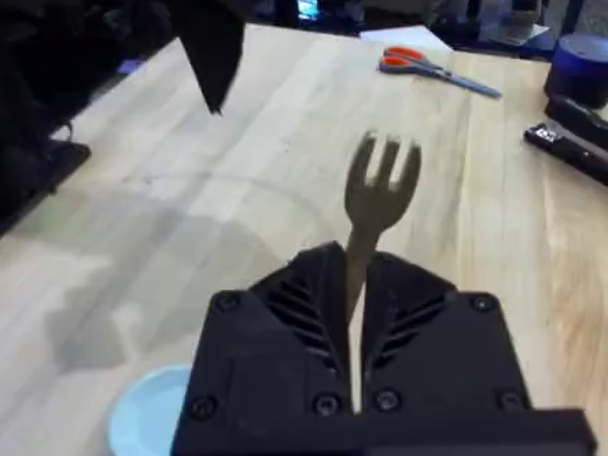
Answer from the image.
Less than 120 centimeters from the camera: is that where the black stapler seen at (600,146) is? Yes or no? yes
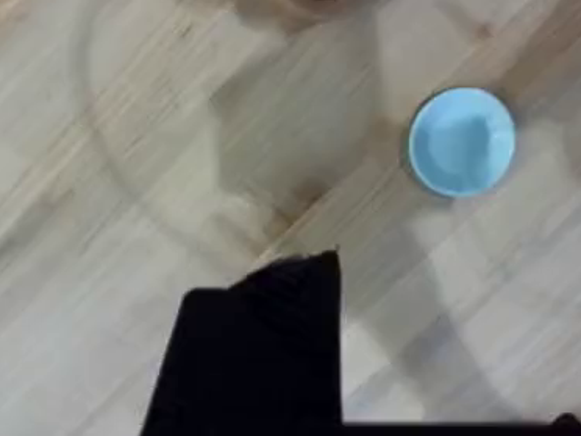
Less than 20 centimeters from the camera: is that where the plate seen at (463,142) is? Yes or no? no
